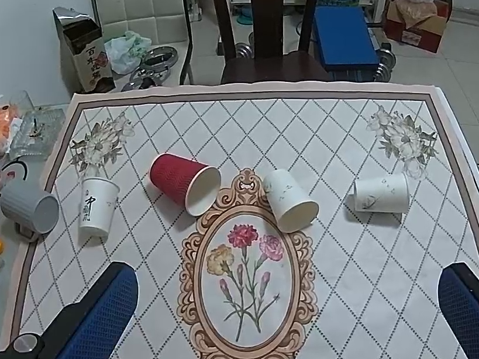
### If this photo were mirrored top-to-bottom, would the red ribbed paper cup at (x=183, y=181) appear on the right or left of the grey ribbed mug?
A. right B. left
A. right

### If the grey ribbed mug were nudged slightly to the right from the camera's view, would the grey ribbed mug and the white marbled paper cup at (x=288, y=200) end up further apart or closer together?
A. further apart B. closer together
B. closer together

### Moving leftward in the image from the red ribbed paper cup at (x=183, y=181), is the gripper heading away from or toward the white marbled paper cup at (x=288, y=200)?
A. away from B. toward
A. away from

